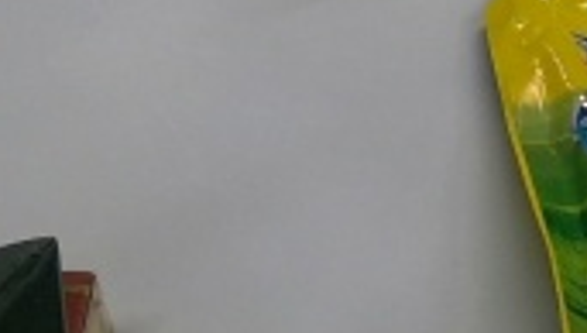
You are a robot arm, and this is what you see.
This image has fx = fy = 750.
camera range to pixel (183, 63) (centimetres): 24
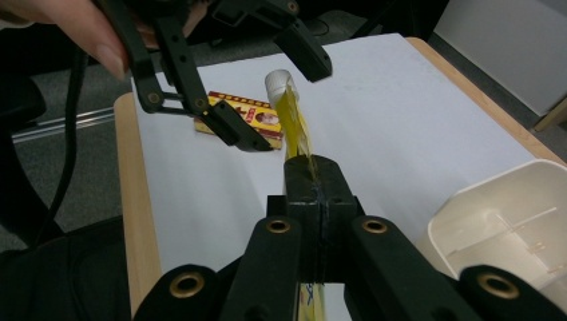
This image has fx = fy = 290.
camera range to pixel (256, 189) (centimetres): 35
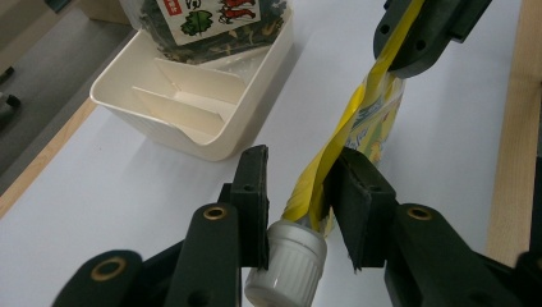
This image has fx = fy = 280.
camera range to pixel (40, 267) (centimetres): 30
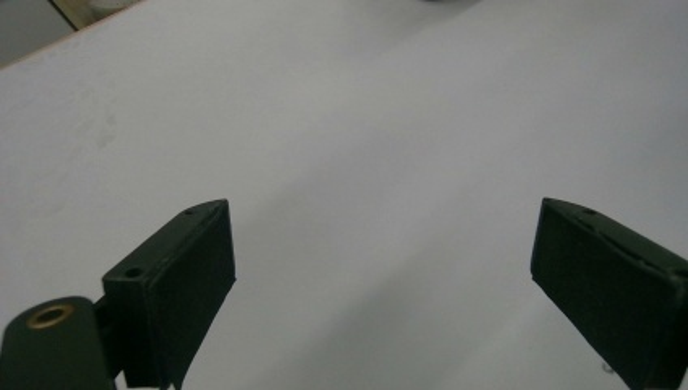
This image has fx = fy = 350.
camera range to pixel (98, 103) (centimetres): 27
